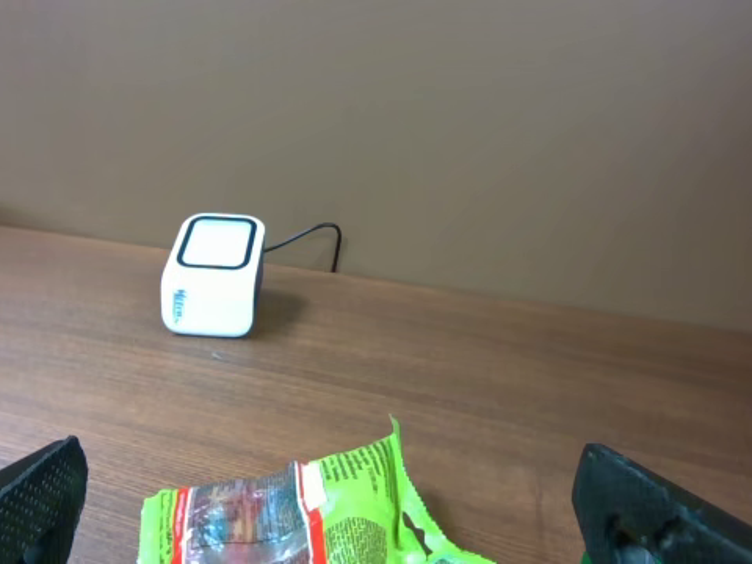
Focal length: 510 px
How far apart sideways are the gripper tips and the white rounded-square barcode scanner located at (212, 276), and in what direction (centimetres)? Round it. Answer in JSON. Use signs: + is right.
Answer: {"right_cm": -11}
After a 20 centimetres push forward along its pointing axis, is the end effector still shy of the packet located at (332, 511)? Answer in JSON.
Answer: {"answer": false}
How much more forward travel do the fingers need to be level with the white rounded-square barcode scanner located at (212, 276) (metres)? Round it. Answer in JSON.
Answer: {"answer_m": 0.37}
